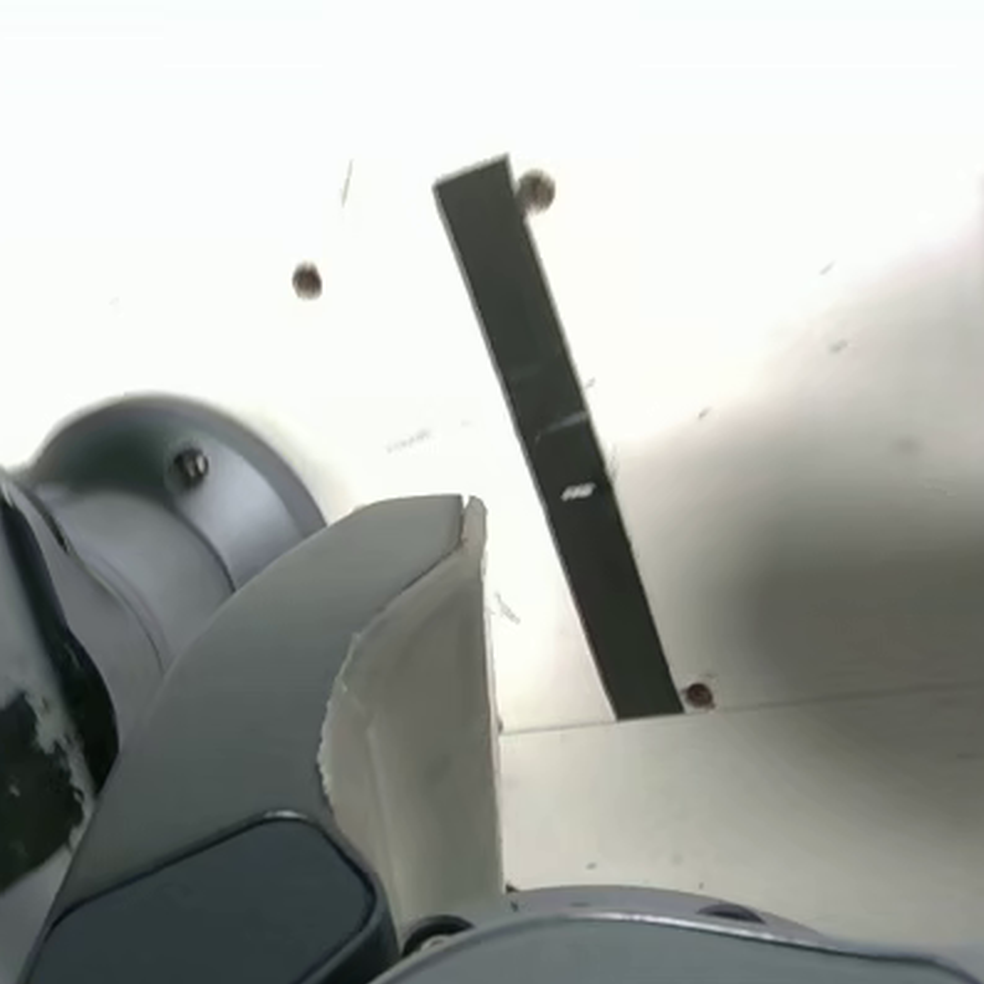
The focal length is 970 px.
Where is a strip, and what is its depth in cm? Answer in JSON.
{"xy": [556, 449], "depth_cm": 24.4}
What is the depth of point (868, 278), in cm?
20.4
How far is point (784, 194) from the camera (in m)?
0.202
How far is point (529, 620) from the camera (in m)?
0.270
